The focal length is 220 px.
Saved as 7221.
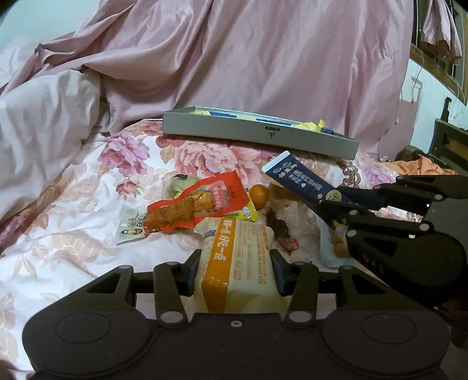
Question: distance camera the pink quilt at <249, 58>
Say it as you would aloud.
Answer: fifty-six centimetres

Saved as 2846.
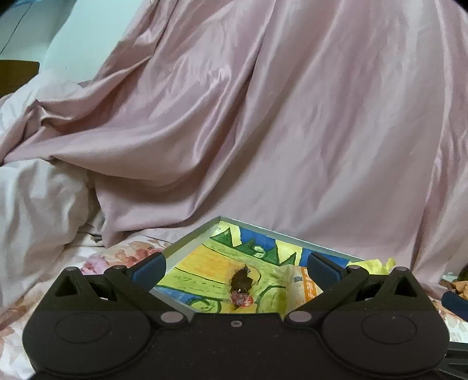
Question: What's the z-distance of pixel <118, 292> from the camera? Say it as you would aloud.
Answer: seven centimetres

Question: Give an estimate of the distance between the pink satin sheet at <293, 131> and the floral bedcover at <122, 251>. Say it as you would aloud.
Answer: forty-one centimetres

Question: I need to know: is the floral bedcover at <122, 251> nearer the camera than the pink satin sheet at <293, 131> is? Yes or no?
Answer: yes

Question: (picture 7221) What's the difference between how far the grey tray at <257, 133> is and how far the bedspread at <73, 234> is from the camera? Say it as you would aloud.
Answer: fourteen centimetres

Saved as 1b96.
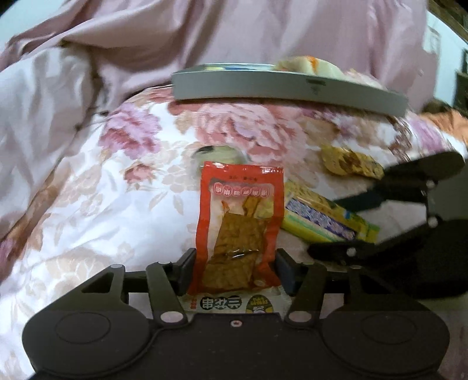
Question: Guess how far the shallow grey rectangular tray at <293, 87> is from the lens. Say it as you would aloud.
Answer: twenty-four centimetres

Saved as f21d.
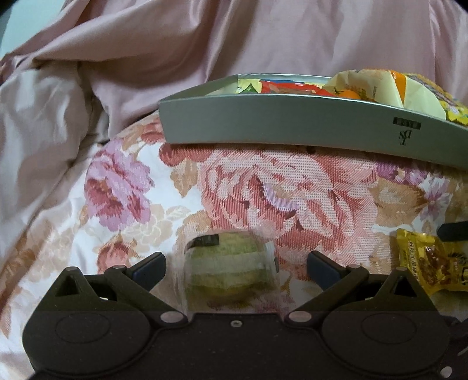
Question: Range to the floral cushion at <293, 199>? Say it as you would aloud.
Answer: sixteen centimetres

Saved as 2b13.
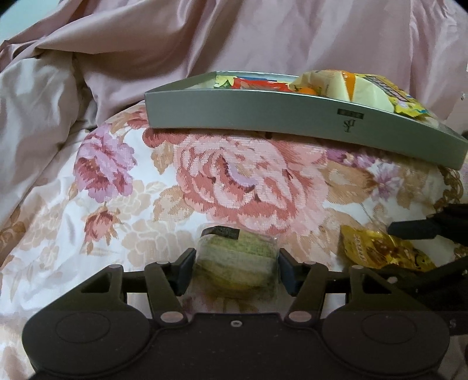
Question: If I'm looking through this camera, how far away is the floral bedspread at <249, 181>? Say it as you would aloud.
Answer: twenty centimetres

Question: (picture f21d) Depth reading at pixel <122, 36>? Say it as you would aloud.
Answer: nineteen centimetres

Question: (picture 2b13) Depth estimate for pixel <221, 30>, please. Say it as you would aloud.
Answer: thirty-six centimetres

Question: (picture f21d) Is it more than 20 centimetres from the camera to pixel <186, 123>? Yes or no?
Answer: no

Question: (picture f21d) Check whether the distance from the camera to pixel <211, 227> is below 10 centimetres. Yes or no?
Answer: no

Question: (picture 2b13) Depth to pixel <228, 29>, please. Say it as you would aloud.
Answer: thirty-seven centimetres

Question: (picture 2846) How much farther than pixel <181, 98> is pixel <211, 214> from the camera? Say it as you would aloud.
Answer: ten centimetres

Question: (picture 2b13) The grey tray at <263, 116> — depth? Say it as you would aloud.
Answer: seventeen centimetres

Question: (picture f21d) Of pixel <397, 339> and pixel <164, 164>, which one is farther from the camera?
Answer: pixel <164, 164>

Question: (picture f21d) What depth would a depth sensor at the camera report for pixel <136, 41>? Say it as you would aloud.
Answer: twenty-one centimetres

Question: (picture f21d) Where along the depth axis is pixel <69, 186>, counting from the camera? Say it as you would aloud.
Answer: twenty-three centimetres

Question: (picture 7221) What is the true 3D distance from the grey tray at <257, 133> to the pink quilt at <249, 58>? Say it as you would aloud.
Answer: thirty-nine centimetres

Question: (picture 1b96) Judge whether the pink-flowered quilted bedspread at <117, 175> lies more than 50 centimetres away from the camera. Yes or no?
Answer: no

